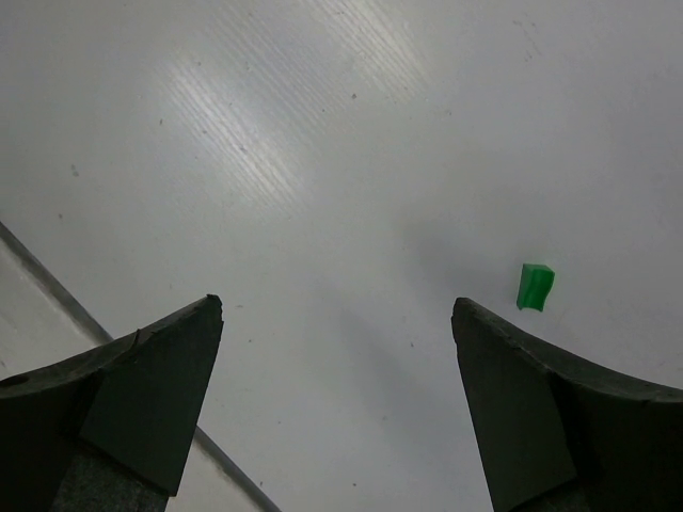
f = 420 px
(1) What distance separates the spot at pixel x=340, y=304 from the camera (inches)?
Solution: 12.5 inches.
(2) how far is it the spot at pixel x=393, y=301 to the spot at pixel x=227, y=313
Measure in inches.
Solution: 5.2 inches.
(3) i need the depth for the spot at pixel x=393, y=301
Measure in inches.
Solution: 12.3 inches.
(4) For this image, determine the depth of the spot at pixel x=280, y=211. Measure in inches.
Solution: 12.1 inches.
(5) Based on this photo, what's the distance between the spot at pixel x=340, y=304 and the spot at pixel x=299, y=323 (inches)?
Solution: 1.5 inches.
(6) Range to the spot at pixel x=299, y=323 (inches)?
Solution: 12.8 inches.
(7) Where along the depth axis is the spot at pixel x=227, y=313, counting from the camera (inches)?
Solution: 13.1 inches.
